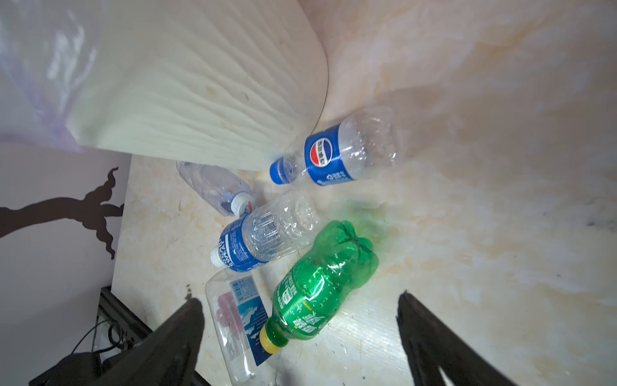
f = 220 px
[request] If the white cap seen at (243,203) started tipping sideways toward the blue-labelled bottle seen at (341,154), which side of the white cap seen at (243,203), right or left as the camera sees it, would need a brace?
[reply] right
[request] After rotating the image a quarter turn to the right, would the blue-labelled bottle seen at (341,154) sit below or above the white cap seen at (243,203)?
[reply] below
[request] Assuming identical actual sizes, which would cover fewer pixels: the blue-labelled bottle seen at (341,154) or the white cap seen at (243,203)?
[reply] the white cap
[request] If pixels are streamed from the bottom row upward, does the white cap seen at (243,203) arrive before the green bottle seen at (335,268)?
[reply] no
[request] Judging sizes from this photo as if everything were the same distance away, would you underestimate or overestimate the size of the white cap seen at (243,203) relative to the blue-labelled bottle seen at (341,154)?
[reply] underestimate
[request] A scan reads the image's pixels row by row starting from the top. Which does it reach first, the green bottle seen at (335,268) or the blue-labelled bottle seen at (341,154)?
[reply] the blue-labelled bottle
